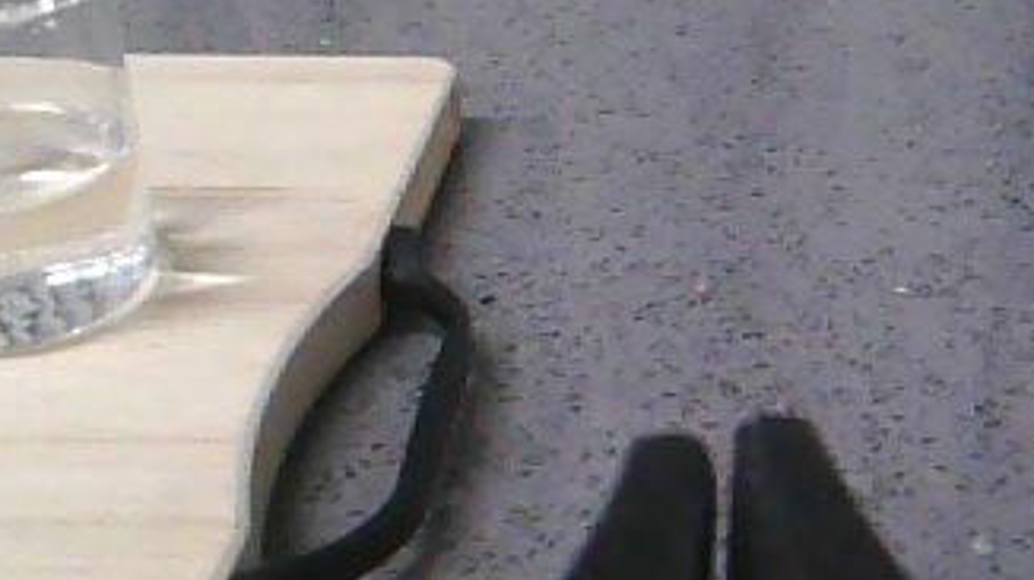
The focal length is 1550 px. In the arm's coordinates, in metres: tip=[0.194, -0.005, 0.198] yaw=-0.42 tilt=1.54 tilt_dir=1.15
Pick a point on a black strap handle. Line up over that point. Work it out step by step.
Black strap handle: at (439, 423)
Spot straight below the gripper: below the image
Gap right in the image ≈ -0.052 m
Gap up in the image ≈ 0.127 m
Image right, in the arm's axes = (cos(yaw), sin(yaw)) = (cos(-0.42), sin(-0.42)) = (0.913, -0.408)
Image up, in the arm's axes = (-sin(yaw), cos(yaw)) = (0.408, 0.913)
Move = gap right · image right + gap up · image up = -0.052 · (0.913, -0.408) + 0.127 · (0.408, 0.913) = (0.004, 0.137) m
New position = tip + move = (0.194, -0.005) + (0.004, 0.137) = (0.198, 0.132) m
Length of the move = √(0.004² + 0.137²) = 0.137 m
Lined up before the move (within 0.02 m)? 0.137 ≥ 0.02, so no
